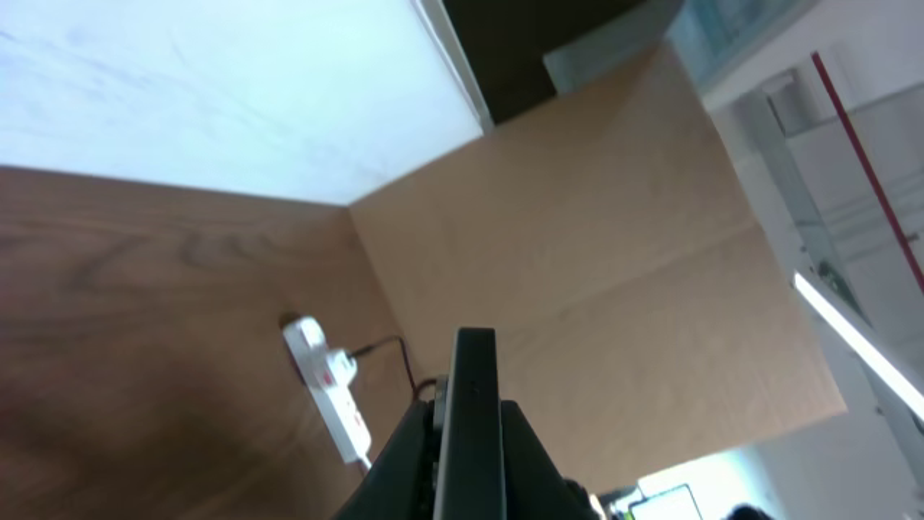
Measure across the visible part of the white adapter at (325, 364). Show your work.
Physical size ~ 20.8 cm
Edges: (301, 318), (369, 448)
Apparent size = sqrt((369 - 301)**2 + (448 - 318)**2) = 147 px
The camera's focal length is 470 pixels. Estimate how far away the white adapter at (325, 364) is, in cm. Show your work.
Distance from the camera = focal length * physical size / apparent size = 470 * 20.8 / 147 = 66.5 cm
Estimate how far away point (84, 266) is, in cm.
40.9
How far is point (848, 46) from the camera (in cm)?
250.4
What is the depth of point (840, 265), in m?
2.819
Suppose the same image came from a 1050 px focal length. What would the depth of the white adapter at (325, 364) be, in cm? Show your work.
Distance from the camera = focal length * physical size / apparent size = 1050 * 20.8 / 147 = 148.6 cm
